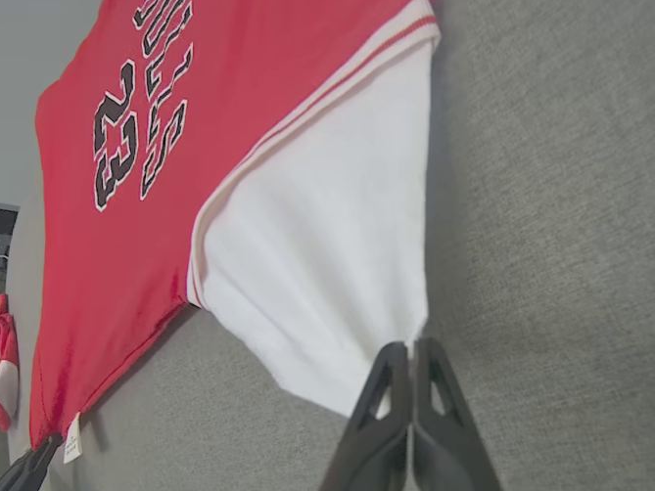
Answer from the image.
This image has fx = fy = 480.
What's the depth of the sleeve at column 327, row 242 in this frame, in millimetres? 164 millimetres.
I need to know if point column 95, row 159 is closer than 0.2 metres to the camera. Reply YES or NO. NO.
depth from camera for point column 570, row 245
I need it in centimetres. 10.7 centimetres.
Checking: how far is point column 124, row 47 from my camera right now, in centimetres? 34.3 centimetres.
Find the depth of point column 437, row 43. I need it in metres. 0.142 metres.
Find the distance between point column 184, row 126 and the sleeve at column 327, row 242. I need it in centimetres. 13.8 centimetres.
